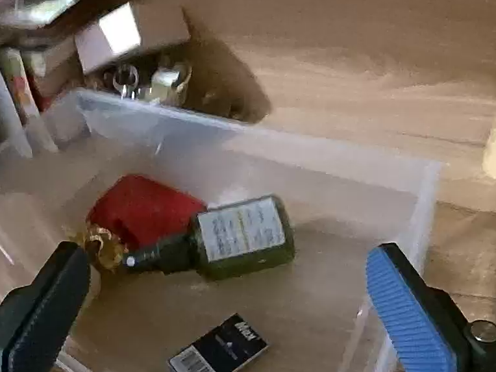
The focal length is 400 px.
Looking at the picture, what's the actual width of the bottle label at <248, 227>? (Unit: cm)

Approximately 2.7 centimeters

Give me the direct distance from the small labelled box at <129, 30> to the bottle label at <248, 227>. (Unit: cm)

Approximately 17.8 centimeters

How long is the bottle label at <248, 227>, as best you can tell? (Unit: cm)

Approximately 4.3 centimeters

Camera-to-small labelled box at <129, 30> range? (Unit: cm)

Approximately 29.3 centimeters

